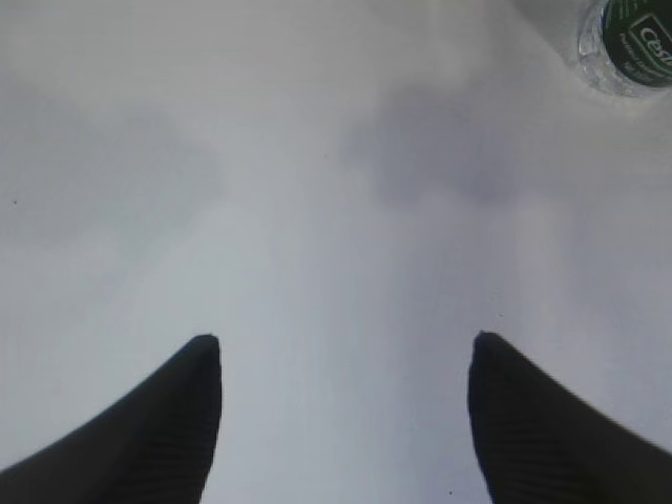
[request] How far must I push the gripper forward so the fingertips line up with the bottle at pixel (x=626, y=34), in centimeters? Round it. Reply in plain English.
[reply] The gripper's remaining advance to be level with the bottle at pixel (x=626, y=34) is 17 centimeters.
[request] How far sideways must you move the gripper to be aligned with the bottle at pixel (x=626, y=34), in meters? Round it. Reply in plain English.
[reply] Laterally, the bottle at pixel (x=626, y=34) lies away from the gripper tips by 0.13 meters right.
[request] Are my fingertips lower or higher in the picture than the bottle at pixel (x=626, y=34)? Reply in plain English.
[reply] The fingertips are lower in the picture.
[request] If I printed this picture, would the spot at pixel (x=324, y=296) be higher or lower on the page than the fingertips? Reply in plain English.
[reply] The spot at pixel (x=324, y=296) is higher in the picture.
